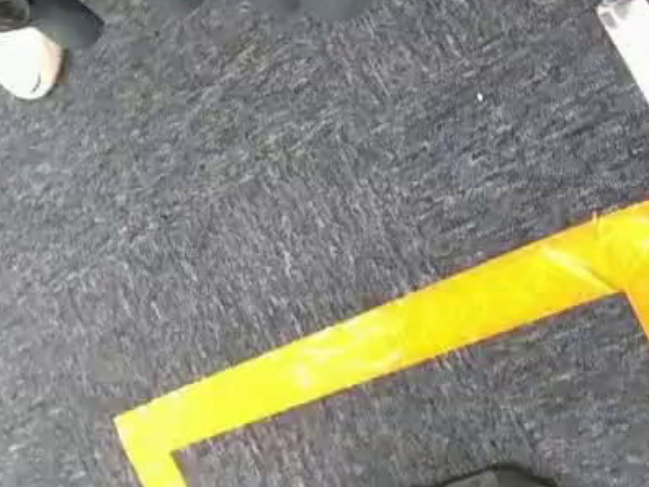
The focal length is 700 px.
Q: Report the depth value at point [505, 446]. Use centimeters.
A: 64.4 centimetres
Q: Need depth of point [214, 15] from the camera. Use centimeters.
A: 68.5 centimetres
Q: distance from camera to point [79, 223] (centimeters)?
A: 77.1 centimetres
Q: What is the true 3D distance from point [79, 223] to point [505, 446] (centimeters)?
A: 49.5 centimetres
